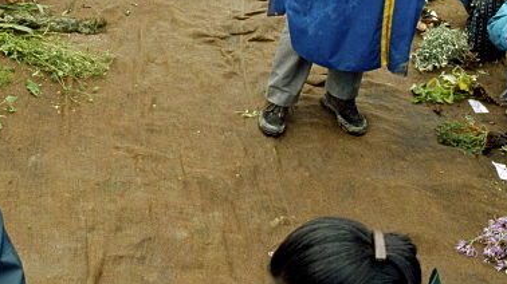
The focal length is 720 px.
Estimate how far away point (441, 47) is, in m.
4.664
